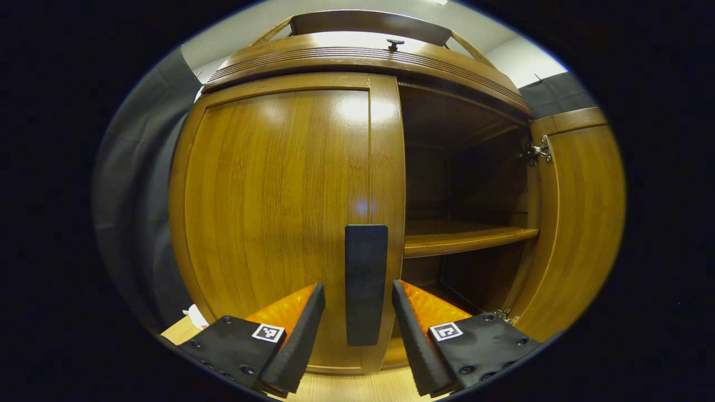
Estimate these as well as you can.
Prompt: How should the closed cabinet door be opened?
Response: Grip the dark handle and pull gently.

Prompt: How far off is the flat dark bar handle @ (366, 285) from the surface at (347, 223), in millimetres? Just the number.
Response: 65

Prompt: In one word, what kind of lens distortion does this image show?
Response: Fisheye

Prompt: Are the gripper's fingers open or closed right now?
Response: The gripper is open, with a gap between its two fingers.

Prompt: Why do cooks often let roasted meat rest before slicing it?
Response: Resting helps the meat hold on to its juices when it is cut.

